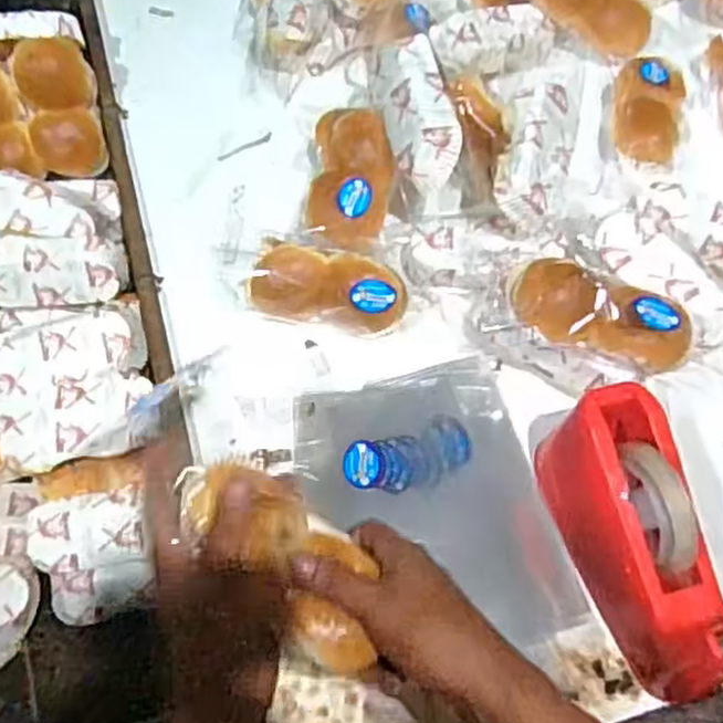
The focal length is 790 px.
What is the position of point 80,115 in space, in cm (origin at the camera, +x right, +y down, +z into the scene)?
(-30.7, -26.8, 83.9)

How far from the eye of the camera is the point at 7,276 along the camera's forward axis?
0.75m

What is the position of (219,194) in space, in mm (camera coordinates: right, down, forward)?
(-145, -171, 793)

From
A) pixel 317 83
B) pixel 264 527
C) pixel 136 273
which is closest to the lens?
pixel 264 527

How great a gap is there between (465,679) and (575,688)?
20.3 centimetres

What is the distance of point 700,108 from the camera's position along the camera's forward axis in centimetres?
87.6

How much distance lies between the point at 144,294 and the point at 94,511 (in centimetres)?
20.0

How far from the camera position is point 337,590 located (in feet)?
1.45

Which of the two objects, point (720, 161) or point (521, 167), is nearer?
point (521, 167)

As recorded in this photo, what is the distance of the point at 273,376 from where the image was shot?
681 mm

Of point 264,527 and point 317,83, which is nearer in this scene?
point 264,527

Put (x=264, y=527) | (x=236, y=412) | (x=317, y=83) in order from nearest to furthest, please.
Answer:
(x=264, y=527) < (x=236, y=412) < (x=317, y=83)

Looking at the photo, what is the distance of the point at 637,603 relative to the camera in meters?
0.56

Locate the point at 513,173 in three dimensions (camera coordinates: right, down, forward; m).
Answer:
(0.130, -0.162, 0.677)

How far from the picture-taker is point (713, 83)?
879mm

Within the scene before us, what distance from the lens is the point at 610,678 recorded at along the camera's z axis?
576 millimetres

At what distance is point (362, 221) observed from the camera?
71.8 centimetres

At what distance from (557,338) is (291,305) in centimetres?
22.6

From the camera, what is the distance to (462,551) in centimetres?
61.2

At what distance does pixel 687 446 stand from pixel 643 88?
0.40 m

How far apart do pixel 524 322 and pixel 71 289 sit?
1.401ft

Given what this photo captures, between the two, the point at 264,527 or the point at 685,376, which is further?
the point at 685,376

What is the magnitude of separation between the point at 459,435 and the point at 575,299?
0.14m
